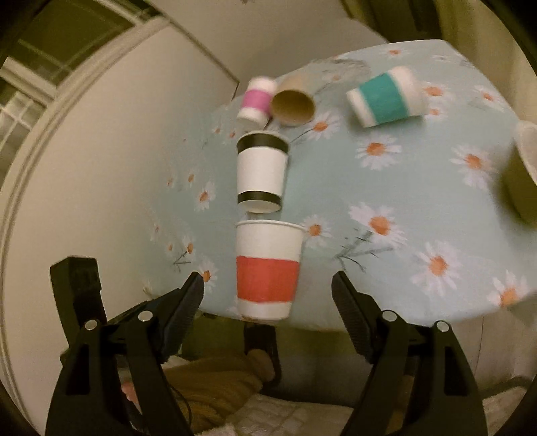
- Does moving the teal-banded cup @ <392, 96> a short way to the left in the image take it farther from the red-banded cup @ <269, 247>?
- no
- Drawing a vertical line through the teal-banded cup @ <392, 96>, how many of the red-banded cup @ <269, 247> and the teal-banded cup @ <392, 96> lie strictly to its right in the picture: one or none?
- none
